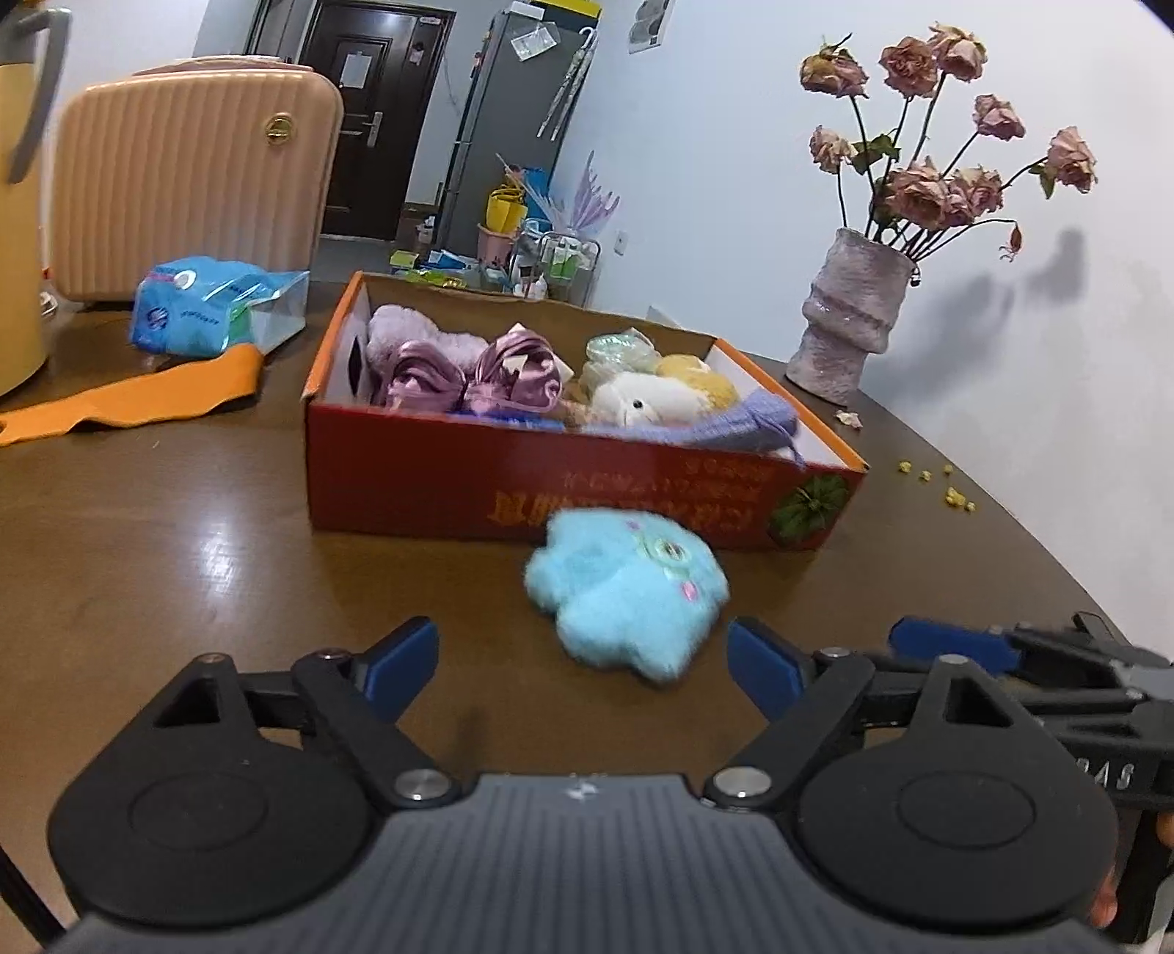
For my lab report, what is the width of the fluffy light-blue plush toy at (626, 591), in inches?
About 3.3 in across.
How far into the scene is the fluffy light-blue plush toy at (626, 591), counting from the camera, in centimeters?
About 22.7 cm from the camera.
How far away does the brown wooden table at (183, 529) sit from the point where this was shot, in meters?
Close to 0.210 m.
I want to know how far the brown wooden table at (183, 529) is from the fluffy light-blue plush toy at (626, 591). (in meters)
approx 0.211 m
